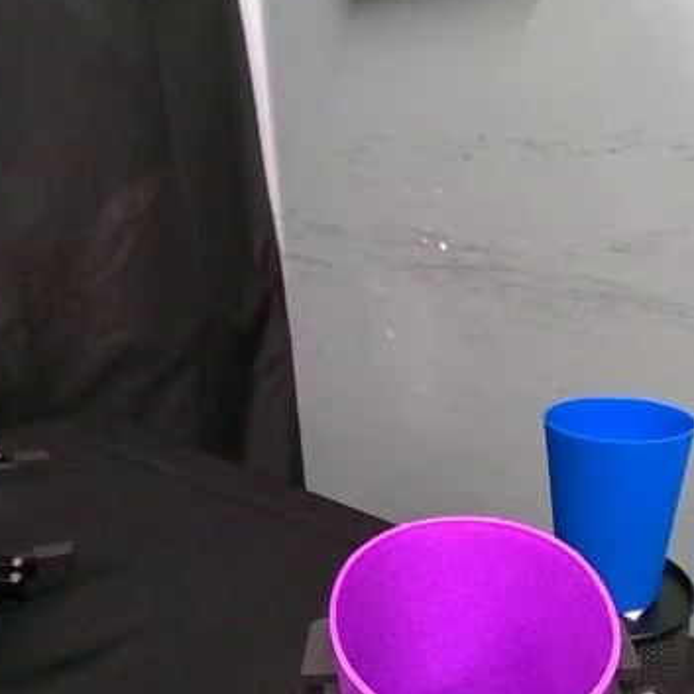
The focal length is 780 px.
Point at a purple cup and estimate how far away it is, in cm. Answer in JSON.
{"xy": [474, 628], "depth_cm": 16.8}
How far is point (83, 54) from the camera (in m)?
0.834
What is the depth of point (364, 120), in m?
0.912
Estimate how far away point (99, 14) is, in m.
0.835
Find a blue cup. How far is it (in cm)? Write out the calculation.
Position in the image: (618, 451)
Edges: (551, 487), (674, 514)
Apparent size = sqrt((674 - 551)^2 + (514 - 487)^2) = 126 px
Physical size ≈ 5.1 cm
Distance from the camera = focal length * physical size / apparent size = 780 * 5.1 / 126 = 31.6 cm
